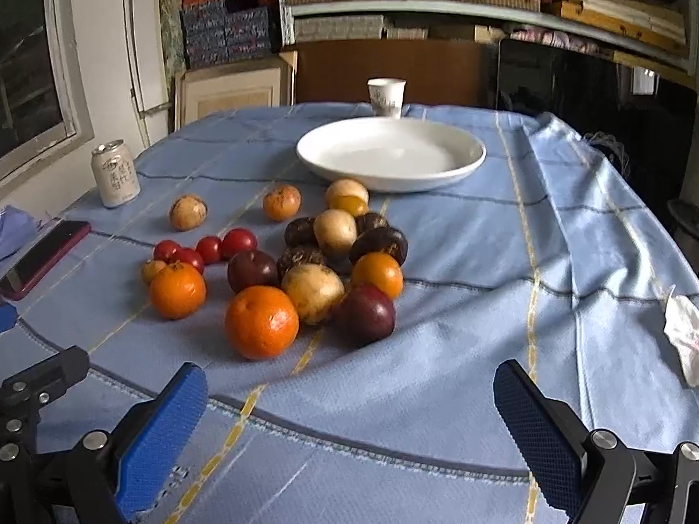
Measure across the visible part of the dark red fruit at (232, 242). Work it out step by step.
Actual size ~ 3.4 cm
Opposite edges: (220, 248), (254, 234)
Size in the image = sqrt((254 - 220)**2 + (248 - 234)**2) = 37 px
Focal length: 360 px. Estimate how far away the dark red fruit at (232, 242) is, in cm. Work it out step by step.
Depth = focal length * actual size / size in the image = 360 * 3.4 / 37 = 33.1 cm
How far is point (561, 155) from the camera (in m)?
0.527
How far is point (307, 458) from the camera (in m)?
0.161
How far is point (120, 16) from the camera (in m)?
1.082
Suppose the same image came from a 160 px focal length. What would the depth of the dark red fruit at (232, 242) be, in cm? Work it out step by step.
Depth = focal length * actual size / size in the image = 160 * 3.4 / 37 = 14.7 cm
